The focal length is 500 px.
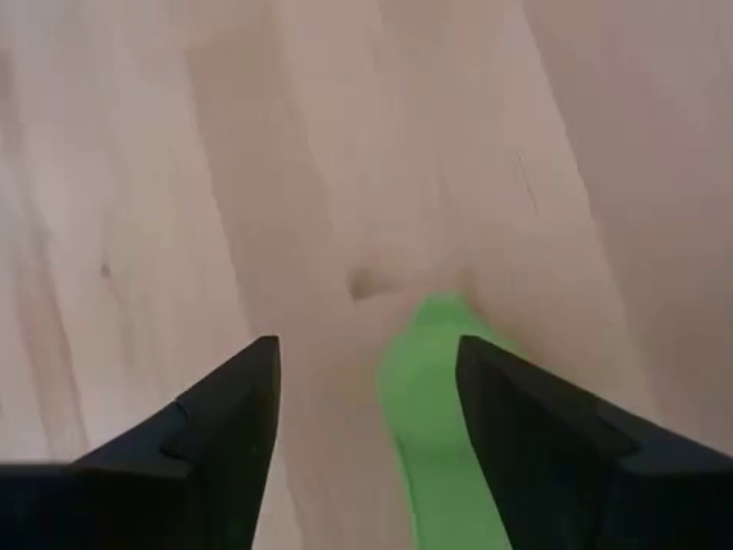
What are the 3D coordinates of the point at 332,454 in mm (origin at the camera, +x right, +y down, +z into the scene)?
(-14, 72, 198)

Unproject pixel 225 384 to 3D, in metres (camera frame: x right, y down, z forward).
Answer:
(-0.023, 0.018, 0.078)

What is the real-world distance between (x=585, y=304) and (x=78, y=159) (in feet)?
0.757

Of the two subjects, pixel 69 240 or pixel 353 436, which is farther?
pixel 69 240

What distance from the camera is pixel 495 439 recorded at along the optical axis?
93mm

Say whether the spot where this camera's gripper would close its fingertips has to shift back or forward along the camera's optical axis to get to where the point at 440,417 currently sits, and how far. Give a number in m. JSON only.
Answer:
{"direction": "forward", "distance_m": 0.057}

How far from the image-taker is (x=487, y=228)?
0.620ft

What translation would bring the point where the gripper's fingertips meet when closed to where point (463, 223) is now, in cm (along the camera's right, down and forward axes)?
(3.4, -3.8, 8.1)

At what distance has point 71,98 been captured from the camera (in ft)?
0.758

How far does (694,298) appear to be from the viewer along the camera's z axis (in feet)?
0.573

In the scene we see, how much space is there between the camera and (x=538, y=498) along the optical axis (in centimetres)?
7.9

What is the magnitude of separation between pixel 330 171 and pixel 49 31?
0.168m

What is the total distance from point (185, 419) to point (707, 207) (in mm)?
182

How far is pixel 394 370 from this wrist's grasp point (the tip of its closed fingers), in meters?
0.079

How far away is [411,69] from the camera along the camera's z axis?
197 millimetres

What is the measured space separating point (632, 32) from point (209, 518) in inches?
7.97

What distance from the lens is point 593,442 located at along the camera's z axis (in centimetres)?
6.5

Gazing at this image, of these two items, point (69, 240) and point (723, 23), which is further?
point (69, 240)

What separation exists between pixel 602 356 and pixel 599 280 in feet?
0.088

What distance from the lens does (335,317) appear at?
7.86 inches

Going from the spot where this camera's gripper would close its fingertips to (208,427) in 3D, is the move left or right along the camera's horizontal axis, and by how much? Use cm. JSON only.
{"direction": "left", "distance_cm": 2.3}

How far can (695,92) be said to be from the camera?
0.580ft

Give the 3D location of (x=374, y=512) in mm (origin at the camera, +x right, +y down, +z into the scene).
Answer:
(3, 93, 193)

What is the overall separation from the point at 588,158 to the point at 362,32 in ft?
0.330

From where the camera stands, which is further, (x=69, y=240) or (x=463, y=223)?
(x=69, y=240)
